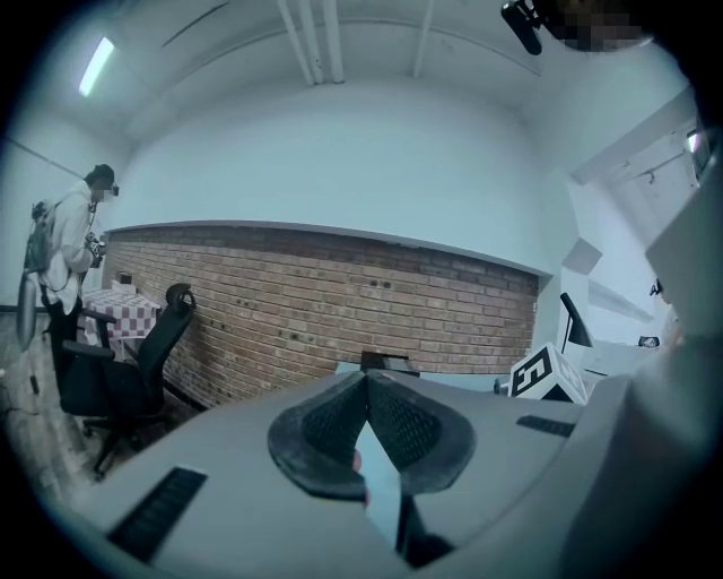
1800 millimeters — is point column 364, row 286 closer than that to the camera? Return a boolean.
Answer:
True
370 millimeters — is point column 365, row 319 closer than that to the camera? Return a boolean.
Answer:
False
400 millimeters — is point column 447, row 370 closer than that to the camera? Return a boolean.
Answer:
False
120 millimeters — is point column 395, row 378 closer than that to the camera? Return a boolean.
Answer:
True
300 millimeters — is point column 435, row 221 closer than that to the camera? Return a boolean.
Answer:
False
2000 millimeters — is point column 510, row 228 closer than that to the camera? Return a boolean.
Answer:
True
